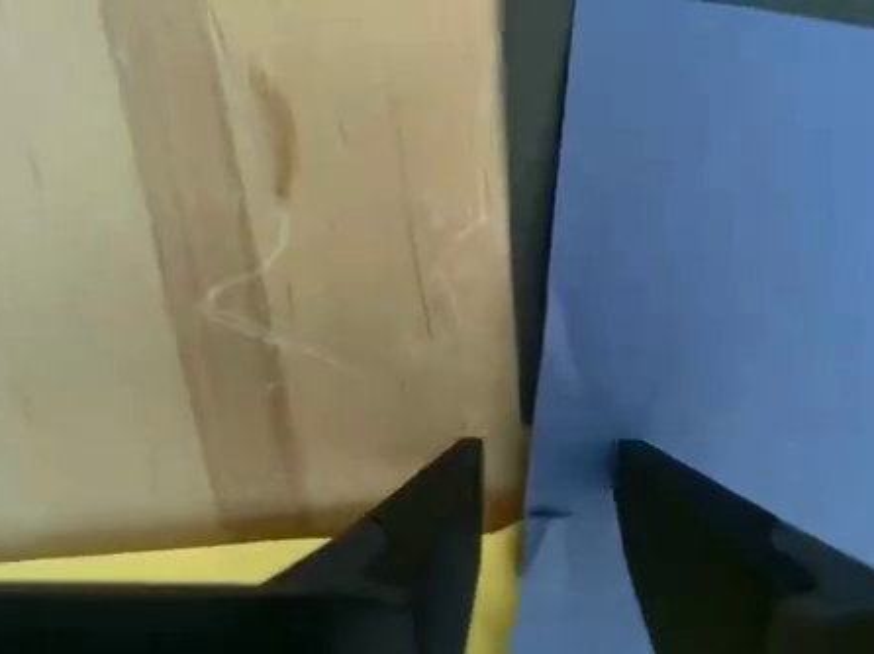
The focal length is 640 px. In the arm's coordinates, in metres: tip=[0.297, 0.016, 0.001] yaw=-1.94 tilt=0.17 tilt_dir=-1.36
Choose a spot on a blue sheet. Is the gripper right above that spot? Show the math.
Blue sheet: pixel (831, 322)
Spot straight below the gripper: (551, 465)
Gap right in the image ≈ 0.049 m
Gap up in the image ≈ 0.024 m
Image right, in the arm's axes = (cos(yaw), sin(yaw)) = (cos(-1.94), sin(-1.94)) = (-0.361, -0.933)
Image up, in the arm's axes = (-sin(yaw), cos(yaw)) = (0.933, -0.361)
Move = gap right · image right + gap up · image up = 0.049 · (-0.361, -0.933) + 0.024 · (0.933, -0.361) = (0.005, -0.054) m
Target = tip + move = (0.297, 0.016) + (0.005, -0.054) = (0.302, -0.038) m
Distance to move = √(0.005² + (-0.054)²) = 0.054 m
Lined up (within 0.02 m)? 0.054 ≥ 0.02, so no
